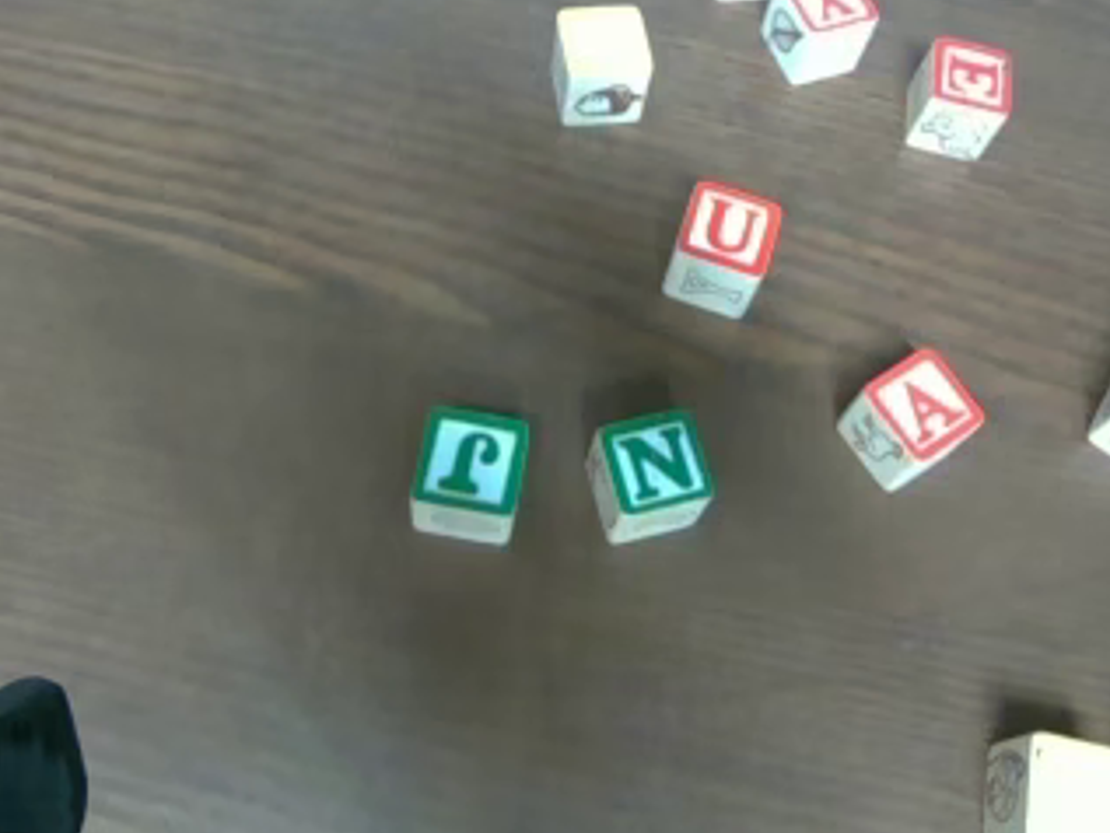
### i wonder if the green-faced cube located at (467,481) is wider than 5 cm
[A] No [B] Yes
A

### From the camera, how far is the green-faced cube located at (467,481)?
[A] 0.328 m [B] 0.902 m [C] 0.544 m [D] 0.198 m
A

